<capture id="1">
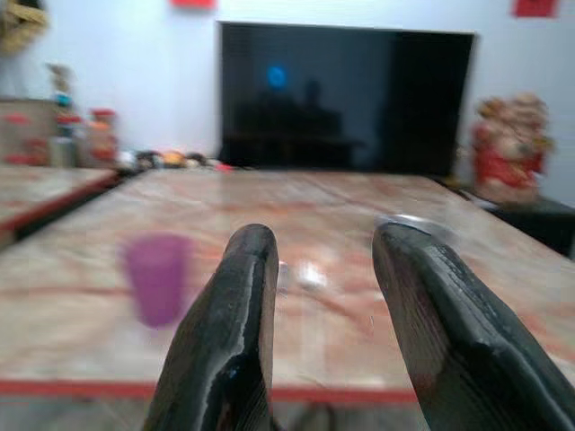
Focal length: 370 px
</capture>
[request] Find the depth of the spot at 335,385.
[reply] 30.0 cm
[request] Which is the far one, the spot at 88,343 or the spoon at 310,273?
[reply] the spoon at 310,273
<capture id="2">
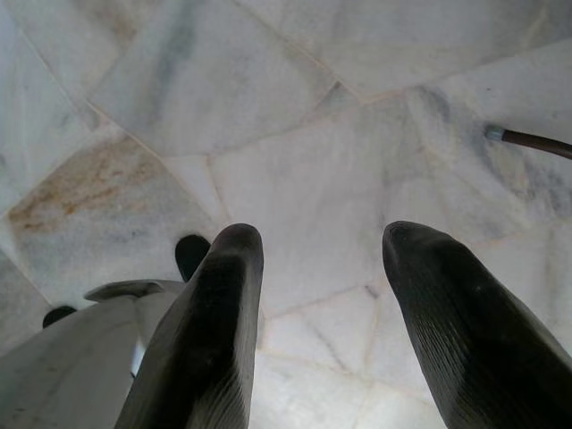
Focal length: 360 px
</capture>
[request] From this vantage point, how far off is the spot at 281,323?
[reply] 68.0 cm
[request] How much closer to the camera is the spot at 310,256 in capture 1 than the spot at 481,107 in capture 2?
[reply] 17.1 cm
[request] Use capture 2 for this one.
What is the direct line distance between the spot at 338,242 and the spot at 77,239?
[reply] 48.7 cm
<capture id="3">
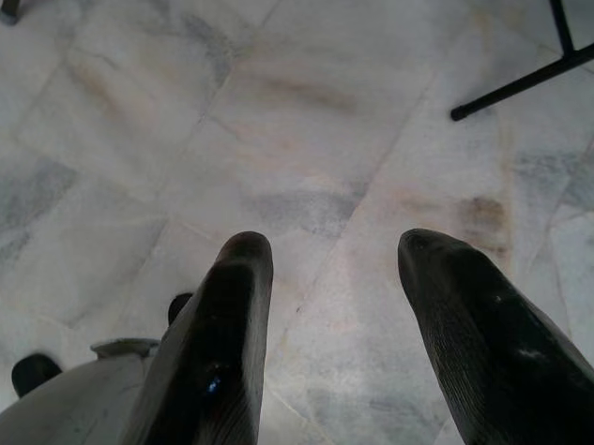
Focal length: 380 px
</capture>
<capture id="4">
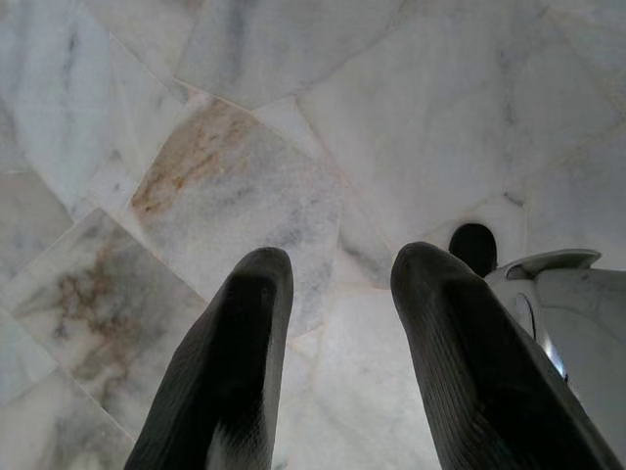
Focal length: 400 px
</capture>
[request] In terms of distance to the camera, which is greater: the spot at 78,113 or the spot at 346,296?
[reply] the spot at 78,113
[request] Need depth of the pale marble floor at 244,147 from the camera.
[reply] 72.3 cm
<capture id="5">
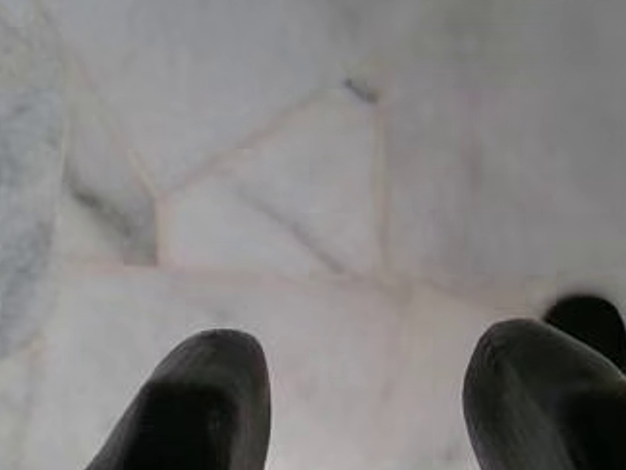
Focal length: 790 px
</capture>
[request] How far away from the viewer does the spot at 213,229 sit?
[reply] 70.2 cm
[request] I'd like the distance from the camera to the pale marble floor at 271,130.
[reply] 69.9 cm
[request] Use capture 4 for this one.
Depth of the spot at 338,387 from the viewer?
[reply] 69.0 cm
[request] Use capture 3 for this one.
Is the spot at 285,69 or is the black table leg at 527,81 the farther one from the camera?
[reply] the spot at 285,69
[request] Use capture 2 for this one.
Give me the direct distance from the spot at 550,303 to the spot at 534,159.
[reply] 28.4 cm
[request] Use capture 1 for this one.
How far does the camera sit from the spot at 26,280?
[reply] 44.5 cm
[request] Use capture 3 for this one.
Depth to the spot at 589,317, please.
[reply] 68.6 cm
